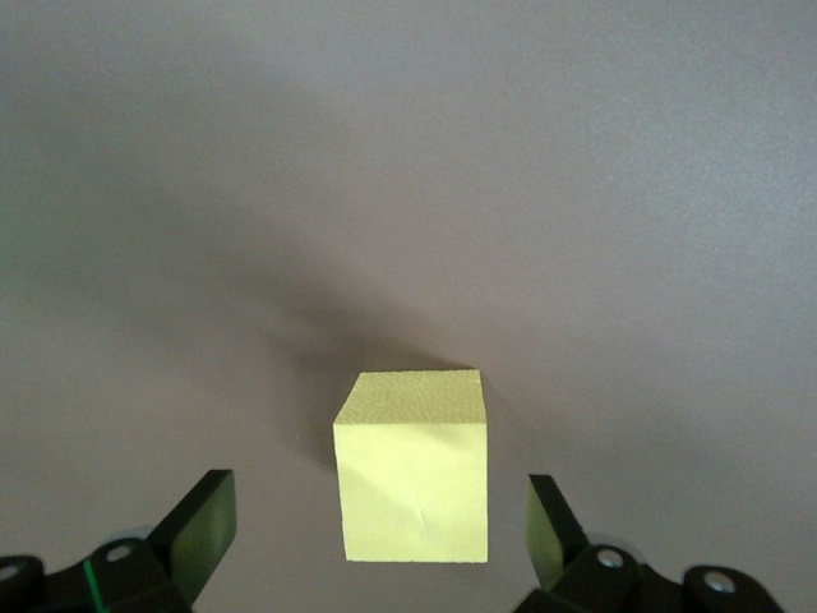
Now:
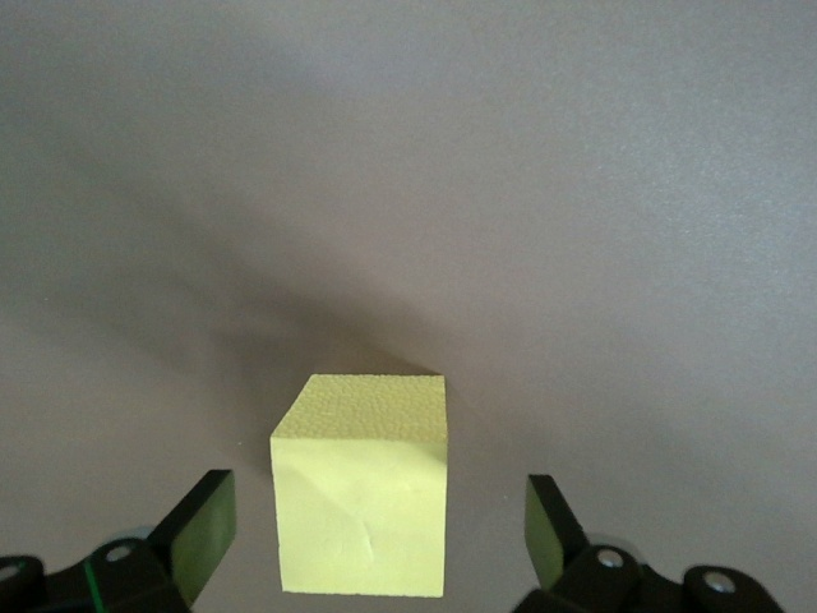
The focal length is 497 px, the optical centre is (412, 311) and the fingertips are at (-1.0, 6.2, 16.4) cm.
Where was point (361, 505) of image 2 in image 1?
[413, 481]
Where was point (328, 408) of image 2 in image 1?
[379, 399]
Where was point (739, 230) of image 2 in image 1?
[742, 226]
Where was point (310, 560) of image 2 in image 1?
[370, 532]
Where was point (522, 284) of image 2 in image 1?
[546, 284]
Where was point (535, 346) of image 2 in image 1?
[561, 339]
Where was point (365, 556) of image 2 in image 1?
[418, 527]
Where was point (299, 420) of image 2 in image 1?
[355, 410]
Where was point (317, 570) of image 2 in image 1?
[376, 541]
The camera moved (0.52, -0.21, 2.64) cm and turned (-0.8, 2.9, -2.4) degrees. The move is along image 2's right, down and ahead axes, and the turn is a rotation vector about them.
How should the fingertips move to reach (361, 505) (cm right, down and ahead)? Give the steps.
Match in image 1: (413, 481)
Lens distortion: small
Corrected for the turn = (413, 481) rotated by (0.8, -2.9, 2.4) degrees = (381, 473)
Disparity in y = 473 − 505 = -32 px
Pixels from centre = 473 − 311 = 162 px
Depth = (focal length × move down − pixels from centre × move ahead) ÷ disparity = (497 × (-0.21) − 162 × 2.64) ÷ (-32) = (-104.37 − 427.68) ÷ (-32) = -532.05 ÷ (-32) = 16.6 cm
Right of the camera = (x − centre x) × depth ÷ focal length = (361 − 412) × 16.6 ÷ 497 = -1.7 cm
Down from the camera = (y − centre y) × depth ÷ focal length = (505 − 311) × 16.6 ÷ 497 = 6.5 cm
From the fingertips = (right, down, depth) − fingertips = (-1.7, 6.5, 16.6) − (-1.0, 6.2, 16.4) = (-0.7, 0.3, 0.2) cm
If I closed now, would that point be between the fingertips? yes
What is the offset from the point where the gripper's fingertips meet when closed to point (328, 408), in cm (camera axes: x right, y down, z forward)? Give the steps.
Match in image 1: (379, 399)
Lens distortion: small
Corrected for the turn = (379, 399) rotated by (0.8, -2.9, 2.4) degrees = (350, 390)
Disparity in x = 350 − 328 = 22 px
Pixels from centre = 350 − 412 = -62 px
Depth = (focal length × move right − pixels from centre × move ahead) ÷ disparity = (497 × 0.52 − (-62) × 2.64) ÷ 22 = (258.44 − (-163.68)) ÷ 22 = 422.12 ÷ 22 = 19.2 cm
Right of the camera = (x − centre x) × depth ÷ focal length = (328 − 412) × 19.2 ÷ 497 = -3.2 cm
Down from the camera = (y − centre y) × depth ÷ focal length = (408 − 311) × 19.2 ÷ 497 = 3.7 cm
From the fingertips = (right, down, depth) − fingertips = (-3.2, 3.7, 19.2) − (-1.0, 6.2, 16.4) = (-2.2, -2.5, 2.8) cm
If I closed now, would that point be between the fingertips? no
